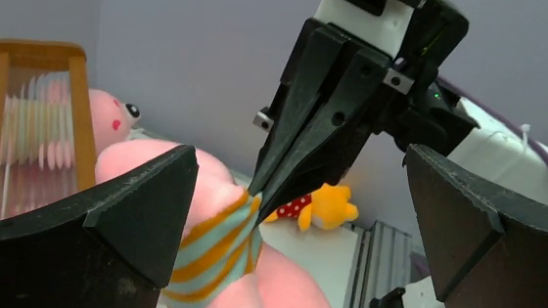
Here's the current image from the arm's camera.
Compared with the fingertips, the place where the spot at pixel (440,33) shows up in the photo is higher.
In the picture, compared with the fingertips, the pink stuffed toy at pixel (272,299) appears lower.
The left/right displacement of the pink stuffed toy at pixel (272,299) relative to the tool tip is 0.6 in left.
